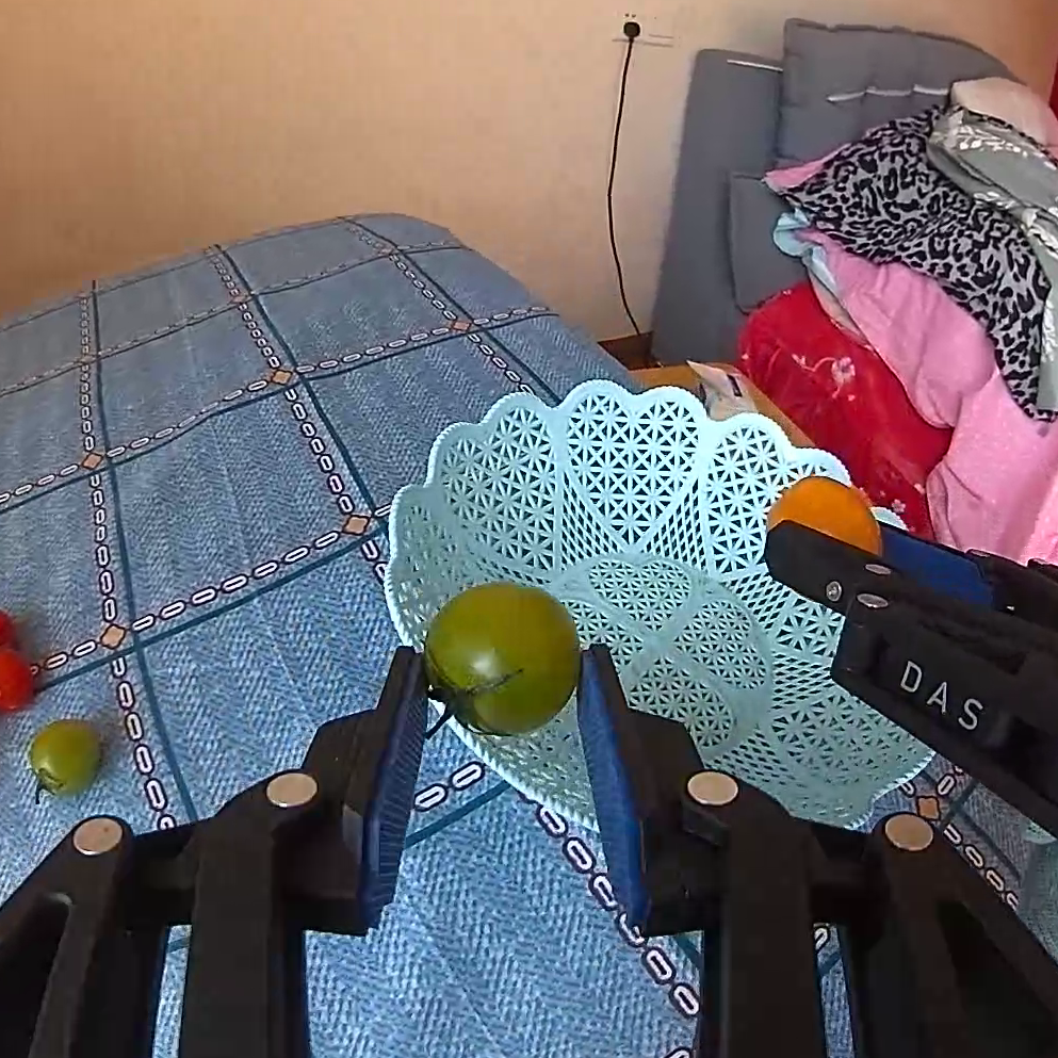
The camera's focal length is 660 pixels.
[INFO] the green fruit at (499, 648) width (real) (millimetres): 28
[INFO] the green fruit at (499, 648) depth (from camera) (millimetres): 114
[INFO] depth to the blue bedspread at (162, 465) (millimetres): 327
